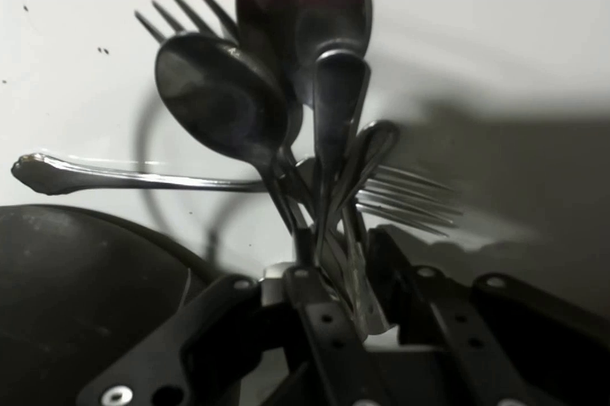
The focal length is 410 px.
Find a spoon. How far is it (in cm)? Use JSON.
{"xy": [221, 95], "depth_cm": 13.5}
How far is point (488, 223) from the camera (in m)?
0.172
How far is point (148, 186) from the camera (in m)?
0.177
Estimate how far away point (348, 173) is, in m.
0.158
